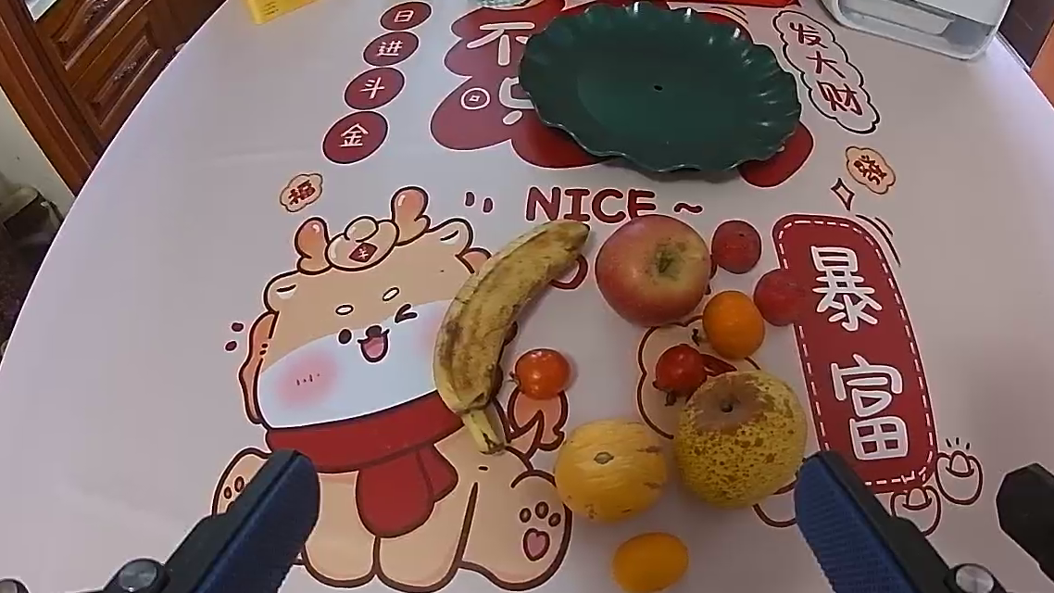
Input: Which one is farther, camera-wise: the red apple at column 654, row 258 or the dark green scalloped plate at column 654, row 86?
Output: dark green scalloped plate
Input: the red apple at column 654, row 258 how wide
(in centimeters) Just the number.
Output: 6.3
